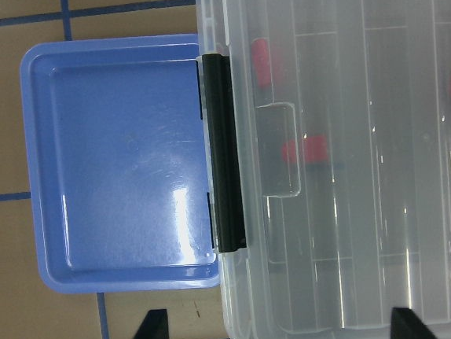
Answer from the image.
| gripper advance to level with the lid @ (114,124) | 35.5 centimeters |
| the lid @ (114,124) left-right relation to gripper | Left |
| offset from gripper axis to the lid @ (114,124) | 20.5 centimeters left, 9.9 centimeters up |
